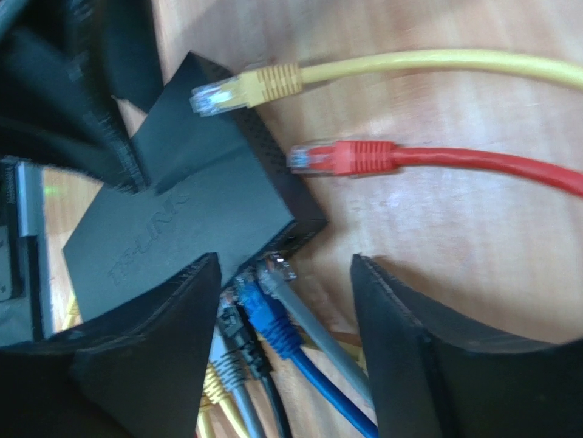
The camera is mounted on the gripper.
Along the camera's viewing axis, the blue plug at (267, 315) is 152mm out.
The estimated depth of the yellow plug at (249, 89) from the camera is 152mm.
Checking pixel (297, 189) against pixel (44, 179), the farther from the camera turns out to be pixel (44, 179).
Looking at pixel (490, 229) and the red plug at (344, 157), what sits nearer the lens is pixel (490, 229).
The depth of pixel (381, 329) is 107mm.
The depth at pixel (570, 136) is 113mm.
The camera sees pixel (110, 20) at a depth of 166mm.
The actual distance between pixel (44, 179) and the yellow plug at (249, 89) is close to 258mm.
